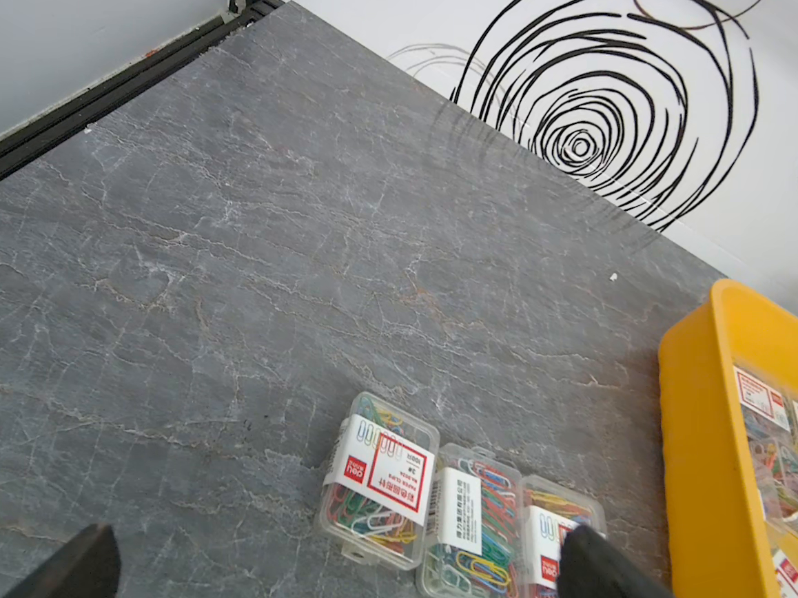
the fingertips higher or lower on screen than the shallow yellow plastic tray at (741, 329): lower
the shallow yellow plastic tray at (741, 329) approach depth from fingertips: 27 cm
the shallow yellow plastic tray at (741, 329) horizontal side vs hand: right
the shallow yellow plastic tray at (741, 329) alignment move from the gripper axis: right by 34 cm, down by 12 cm
